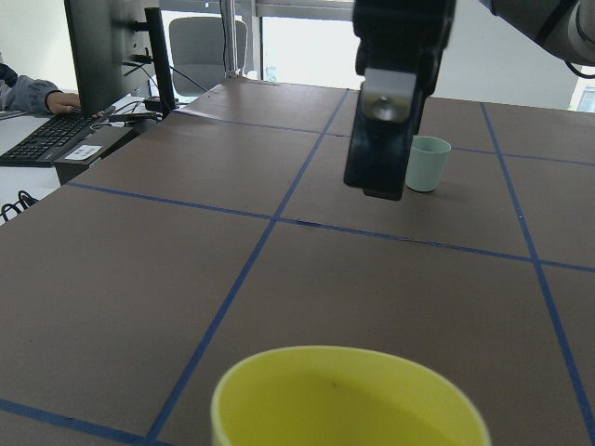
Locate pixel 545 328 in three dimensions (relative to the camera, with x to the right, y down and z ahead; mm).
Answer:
(301, 126, 523)

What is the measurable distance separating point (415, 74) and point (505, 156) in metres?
0.888

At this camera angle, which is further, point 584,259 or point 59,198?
point 59,198

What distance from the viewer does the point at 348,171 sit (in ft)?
0.638

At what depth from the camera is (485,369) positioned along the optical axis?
0.468 meters

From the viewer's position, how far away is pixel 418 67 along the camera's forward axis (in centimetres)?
17.2

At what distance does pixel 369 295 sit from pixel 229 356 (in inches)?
7.77

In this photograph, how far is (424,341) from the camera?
49.9 cm

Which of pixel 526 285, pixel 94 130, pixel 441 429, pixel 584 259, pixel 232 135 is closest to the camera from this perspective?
pixel 441 429

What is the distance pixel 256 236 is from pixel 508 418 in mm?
401

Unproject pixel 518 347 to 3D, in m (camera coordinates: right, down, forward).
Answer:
(0.254, 0.141, 0.496)

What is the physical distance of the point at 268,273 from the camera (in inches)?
23.28

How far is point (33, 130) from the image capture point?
4.114 feet

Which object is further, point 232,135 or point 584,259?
point 232,135

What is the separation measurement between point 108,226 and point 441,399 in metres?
0.640

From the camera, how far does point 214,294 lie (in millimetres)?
552

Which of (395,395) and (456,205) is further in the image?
(456,205)

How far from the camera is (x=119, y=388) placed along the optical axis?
0.432 metres

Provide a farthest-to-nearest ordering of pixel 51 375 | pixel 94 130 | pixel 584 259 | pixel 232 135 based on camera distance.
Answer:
pixel 94 130 > pixel 232 135 > pixel 584 259 > pixel 51 375

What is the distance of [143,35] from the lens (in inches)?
45.73

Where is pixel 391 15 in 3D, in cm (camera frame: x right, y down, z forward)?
(3.6, -8.0, 16.4)

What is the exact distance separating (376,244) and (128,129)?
29.81 inches

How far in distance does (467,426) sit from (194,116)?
3.507 feet
